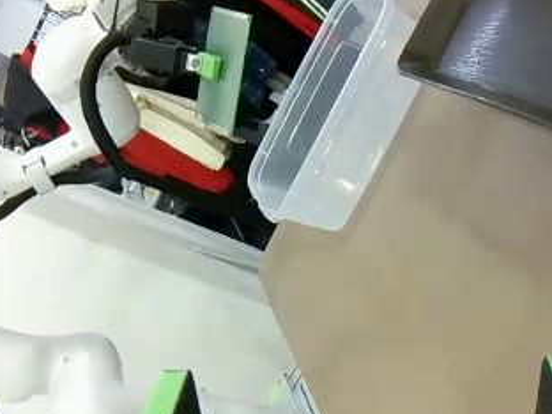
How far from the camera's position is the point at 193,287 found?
212.5 cm

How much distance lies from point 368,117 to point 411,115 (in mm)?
61

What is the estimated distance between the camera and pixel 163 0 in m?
0.705

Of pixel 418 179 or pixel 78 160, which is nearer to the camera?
pixel 418 179

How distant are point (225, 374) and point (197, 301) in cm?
28.3

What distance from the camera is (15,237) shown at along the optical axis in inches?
75.49

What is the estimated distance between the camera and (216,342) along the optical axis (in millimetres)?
2168

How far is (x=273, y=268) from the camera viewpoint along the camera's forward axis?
40.53 inches

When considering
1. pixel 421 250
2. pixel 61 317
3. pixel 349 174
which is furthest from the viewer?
pixel 61 317

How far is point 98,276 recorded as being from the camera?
201.6cm

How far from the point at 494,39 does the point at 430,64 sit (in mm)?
88

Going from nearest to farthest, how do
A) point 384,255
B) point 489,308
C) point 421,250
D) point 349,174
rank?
point 489,308, point 421,250, point 384,255, point 349,174

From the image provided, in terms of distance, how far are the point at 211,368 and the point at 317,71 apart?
1480mm

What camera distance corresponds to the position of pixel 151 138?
2.127 m

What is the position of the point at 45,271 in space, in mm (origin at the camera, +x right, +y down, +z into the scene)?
(-742, 205, 1957)

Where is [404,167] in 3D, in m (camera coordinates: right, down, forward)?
(0.157, -0.049, 0.774)

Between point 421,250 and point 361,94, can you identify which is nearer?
point 421,250

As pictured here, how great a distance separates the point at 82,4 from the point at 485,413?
1778 millimetres

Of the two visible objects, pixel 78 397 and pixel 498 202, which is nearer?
pixel 498 202

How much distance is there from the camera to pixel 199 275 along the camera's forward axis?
214.0cm

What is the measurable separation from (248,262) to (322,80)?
154.5cm

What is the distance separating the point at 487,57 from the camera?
536 millimetres

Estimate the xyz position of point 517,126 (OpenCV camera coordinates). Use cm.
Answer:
(23.8, -8.0, 59.9)
